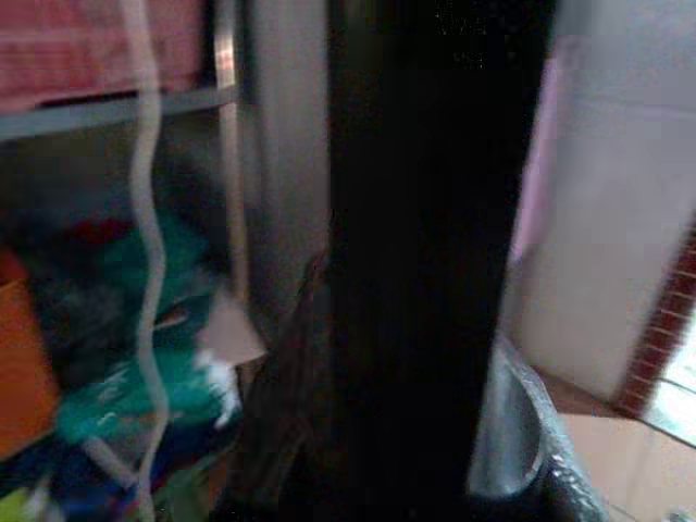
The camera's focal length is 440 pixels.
Input: Which of the two, pixel (264, 125) or the pink basket at (76, 49), is further from the camera? Reply in plain English.
Output: Of pixel (264, 125) and the pink basket at (76, 49), the one with the larger depth is pixel (264, 125).
Input: Determine whether pixel (25, 79) is positioned farther from the camera than pixel (149, 44). True or false?
Output: false
Input: Which one is deeper in the image, pixel (278, 146) or pixel (30, 72)? Reply in plain English.
Output: Between pixel (30, 72) and pixel (278, 146), the greater distance from the camera belongs to pixel (278, 146).
Input: How far apart, point to point, are pixel (30, 72) and pixel (278, 146)? Reply in plain English.
Output: Measured in 3D, the distance from pixel (30, 72) to pixel (278, 146) is 289 millimetres.
Input: Say the depth of pixel (240, 42). Reply in plain English.
Output: Seen from the camera, pixel (240, 42) lies at a depth of 551 millimetres.
Input: please estimate depth for pixel (149, 60)
Reply in plain English.
Output: By my estimate, pixel (149, 60) is 483 millimetres from the camera.
Input: Between the pink basket at (76, 49) and pixel (264, 125), what's the distance? Reply in plain English.
Output: From the pink basket at (76, 49) to pixel (264, 125) it is 243 millimetres.
